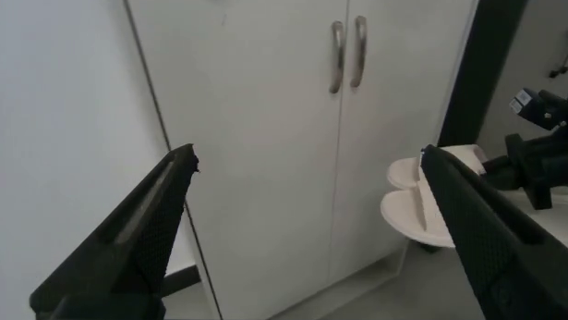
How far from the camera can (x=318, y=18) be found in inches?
13.46

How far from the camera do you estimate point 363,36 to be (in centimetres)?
38.0

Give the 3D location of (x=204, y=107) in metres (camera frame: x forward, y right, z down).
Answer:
(0.318, -0.084, -0.055)

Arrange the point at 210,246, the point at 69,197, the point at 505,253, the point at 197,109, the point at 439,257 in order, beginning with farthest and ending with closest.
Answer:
1. the point at 439,257
2. the point at 69,197
3. the point at 210,246
4. the point at 197,109
5. the point at 505,253

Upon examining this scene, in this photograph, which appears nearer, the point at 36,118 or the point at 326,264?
the point at 36,118

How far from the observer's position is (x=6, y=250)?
0.529 m

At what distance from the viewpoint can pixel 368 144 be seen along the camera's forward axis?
1.609 feet

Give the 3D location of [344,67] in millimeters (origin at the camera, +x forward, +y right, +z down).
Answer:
(385, 77, -119)

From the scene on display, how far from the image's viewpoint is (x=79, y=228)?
1.894 ft

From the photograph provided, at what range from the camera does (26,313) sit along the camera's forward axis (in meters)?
0.591

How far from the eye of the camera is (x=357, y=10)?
366 mm

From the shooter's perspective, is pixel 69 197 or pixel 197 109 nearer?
pixel 197 109

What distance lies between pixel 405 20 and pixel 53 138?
22.74 inches

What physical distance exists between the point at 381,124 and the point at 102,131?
476 mm

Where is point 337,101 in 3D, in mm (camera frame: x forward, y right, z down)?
(412, 73, -81)

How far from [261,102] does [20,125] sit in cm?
40.1

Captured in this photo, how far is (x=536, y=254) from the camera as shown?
73 millimetres

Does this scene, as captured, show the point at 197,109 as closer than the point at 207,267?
Yes

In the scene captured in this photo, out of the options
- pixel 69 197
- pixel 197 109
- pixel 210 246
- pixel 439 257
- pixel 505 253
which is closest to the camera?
pixel 505 253

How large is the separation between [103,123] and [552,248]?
58.8 cm

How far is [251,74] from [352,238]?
1.396 feet

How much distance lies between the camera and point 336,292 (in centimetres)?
79.2

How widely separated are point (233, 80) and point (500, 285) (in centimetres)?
29.2
